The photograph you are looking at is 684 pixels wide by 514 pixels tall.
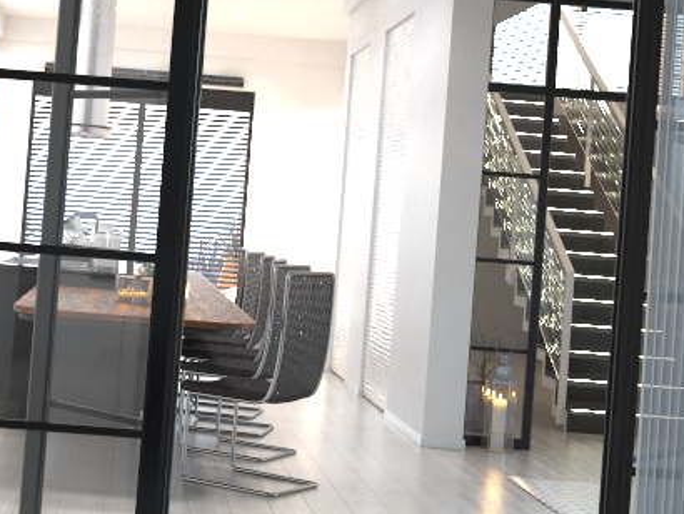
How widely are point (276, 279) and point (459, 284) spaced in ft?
5.02

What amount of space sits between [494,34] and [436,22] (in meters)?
0.41

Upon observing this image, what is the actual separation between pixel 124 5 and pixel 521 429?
17.4 feet

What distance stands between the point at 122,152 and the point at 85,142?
0.11 meters

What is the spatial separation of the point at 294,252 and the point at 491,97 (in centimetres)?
827

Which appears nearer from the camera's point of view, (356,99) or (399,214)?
(399,214)

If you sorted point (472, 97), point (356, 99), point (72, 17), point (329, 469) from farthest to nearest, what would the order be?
1. point (356, 99)
2. point (472, 97)
3. point (329, 469)
4. point (72, 17)

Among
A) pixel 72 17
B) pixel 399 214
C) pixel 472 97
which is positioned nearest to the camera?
pixel 72 17

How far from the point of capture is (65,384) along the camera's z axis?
4.36 meters

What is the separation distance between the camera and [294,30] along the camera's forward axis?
53.5 ft

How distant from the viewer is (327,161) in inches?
673

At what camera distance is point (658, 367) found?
433 centimetres

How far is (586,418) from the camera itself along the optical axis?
1011 cm

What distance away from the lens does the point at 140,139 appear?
4.36 meters

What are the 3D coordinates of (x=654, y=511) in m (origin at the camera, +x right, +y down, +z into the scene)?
(0.87, 0.71, 4.35)

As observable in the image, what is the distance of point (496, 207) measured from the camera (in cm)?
900

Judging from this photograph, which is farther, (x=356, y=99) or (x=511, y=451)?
(x=356, y=99)

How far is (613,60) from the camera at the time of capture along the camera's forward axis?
9073 millimetres

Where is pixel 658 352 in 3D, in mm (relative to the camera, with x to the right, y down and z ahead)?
(878, 265, 4334)

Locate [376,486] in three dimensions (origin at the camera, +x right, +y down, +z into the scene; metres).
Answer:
(0.15, 1.10, 7.28)

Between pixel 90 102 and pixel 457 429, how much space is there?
16.1 feet

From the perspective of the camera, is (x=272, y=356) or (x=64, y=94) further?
(x=272, y=356)

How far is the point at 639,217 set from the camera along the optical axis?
180 inches
